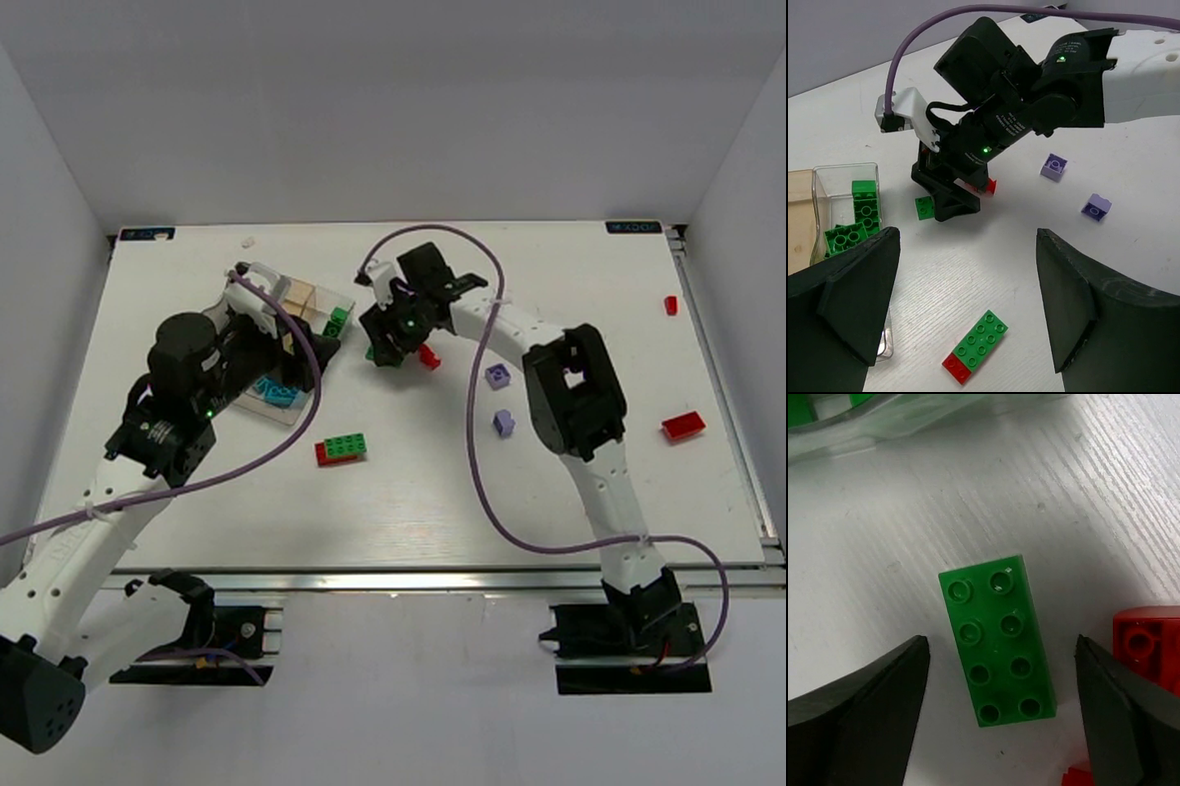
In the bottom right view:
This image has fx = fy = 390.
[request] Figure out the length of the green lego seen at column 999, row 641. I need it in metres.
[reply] About 0.060 meters
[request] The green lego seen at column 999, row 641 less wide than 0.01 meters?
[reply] No
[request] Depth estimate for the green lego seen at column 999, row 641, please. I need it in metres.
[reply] About 0.140 meters
